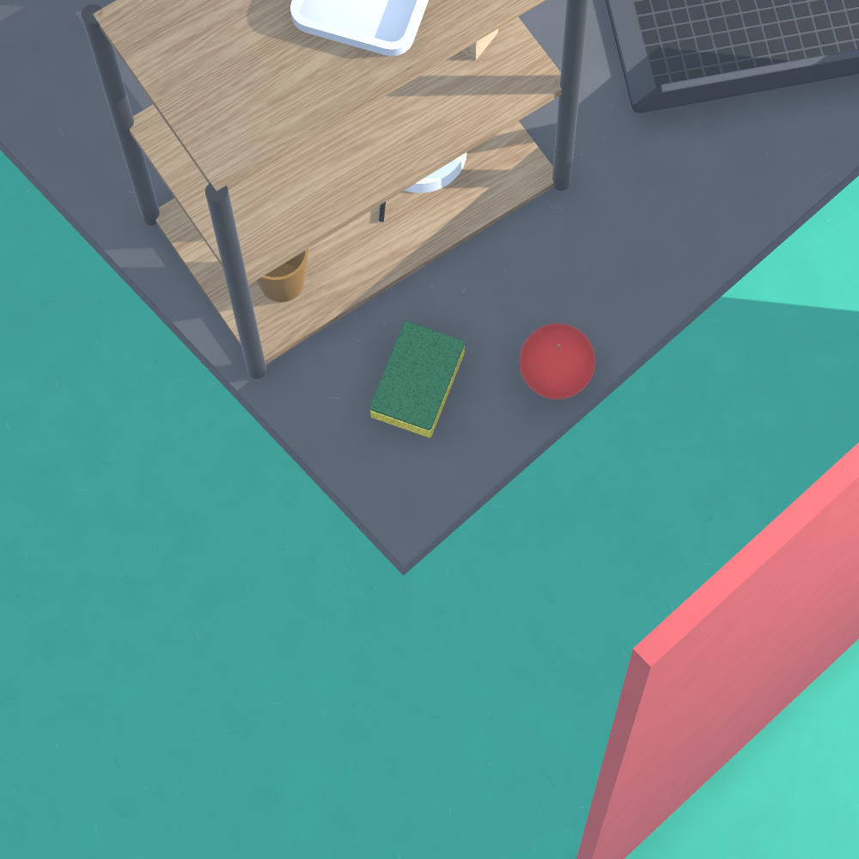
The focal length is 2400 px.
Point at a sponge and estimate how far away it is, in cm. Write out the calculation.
Pixel: (417, 379)
Opposite edges: (398, 426), (436, 331)
Span in pixels = sqrt((436 - 398)**2 + (426 - 331)**2) = 102 px
True span ~ 10.9 cm
Distance = focal length * true span / span in pixels = 2400 * 10.9 / 102 = 256.5 cm
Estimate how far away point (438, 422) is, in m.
2.519
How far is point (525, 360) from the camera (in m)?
2.481
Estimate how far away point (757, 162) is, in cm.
261.4
